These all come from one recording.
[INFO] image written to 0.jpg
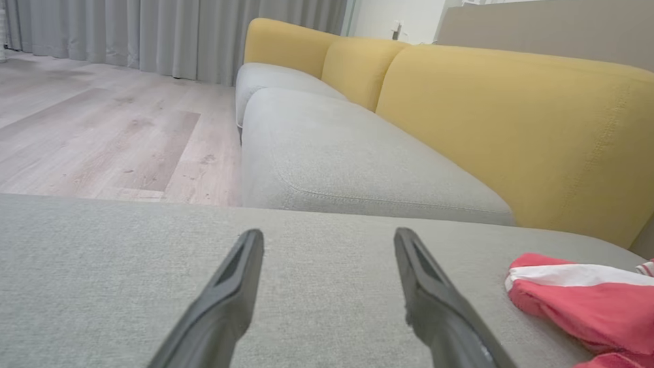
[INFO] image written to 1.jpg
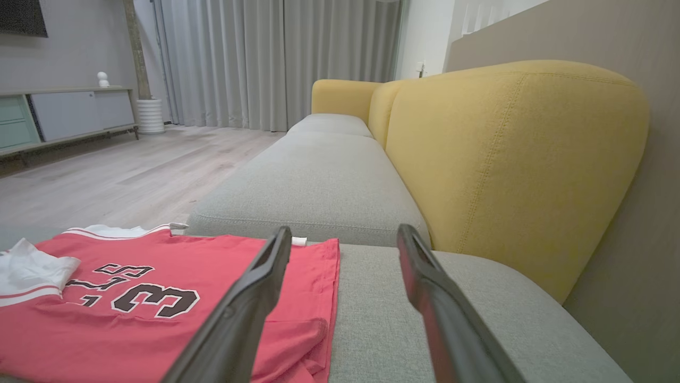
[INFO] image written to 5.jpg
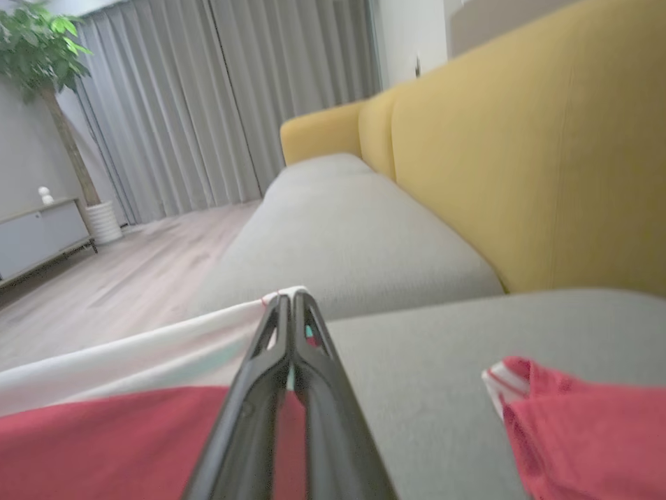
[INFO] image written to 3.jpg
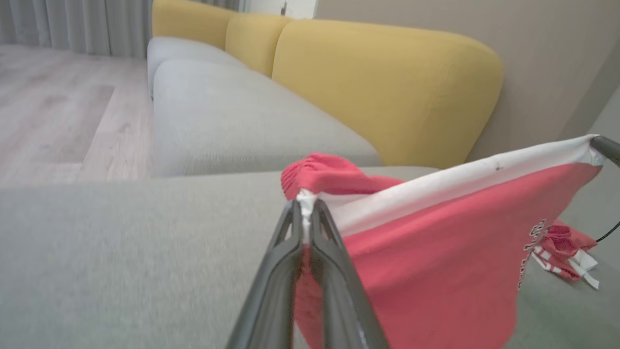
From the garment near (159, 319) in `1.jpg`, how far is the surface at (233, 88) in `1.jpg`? 373.7 cm
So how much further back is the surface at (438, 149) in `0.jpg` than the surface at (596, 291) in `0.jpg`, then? 86.9 cm
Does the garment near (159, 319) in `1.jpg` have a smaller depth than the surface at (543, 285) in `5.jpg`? yes
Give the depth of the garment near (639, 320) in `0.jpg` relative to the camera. 22.0 cm
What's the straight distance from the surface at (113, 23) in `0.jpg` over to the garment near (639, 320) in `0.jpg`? 383.6 cm
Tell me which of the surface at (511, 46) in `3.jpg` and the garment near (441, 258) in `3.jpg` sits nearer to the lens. the garment near (441, 258) in `3.jpg`
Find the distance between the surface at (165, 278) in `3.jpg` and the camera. 18.3 cm
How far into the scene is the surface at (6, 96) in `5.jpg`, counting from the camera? 242.0 cm
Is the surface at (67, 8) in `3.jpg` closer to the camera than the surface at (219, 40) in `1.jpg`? yes
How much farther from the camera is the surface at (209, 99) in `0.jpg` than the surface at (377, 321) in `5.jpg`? 221.6 cm
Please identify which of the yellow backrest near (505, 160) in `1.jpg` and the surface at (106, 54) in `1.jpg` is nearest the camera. the yellow backrest near (505, 160) in `1.jpg`
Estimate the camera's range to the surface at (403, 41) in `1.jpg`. 277.1 cm
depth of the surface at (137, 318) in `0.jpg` 20.1 cm
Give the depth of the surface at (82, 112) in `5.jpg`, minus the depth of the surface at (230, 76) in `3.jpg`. 223.3 cm
